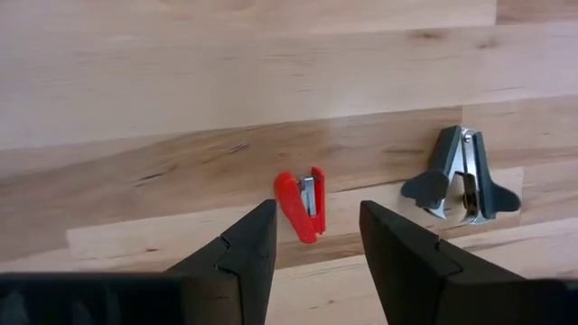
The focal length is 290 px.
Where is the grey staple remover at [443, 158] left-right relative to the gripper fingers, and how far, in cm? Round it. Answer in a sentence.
The lateral offset of the grey staple remover at [443, 158] from the gripper fingertips is 8cm right.

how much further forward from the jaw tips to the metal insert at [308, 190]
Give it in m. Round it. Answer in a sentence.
Along the gripper's pointing direction, the metal insert at [308, 190] lies ahead of the fingertips by 0.05m.

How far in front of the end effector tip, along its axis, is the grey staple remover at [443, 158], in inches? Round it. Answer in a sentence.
The remaining forward travel before the fingers are even with the grey staple remover at [443, 158] is 2in.

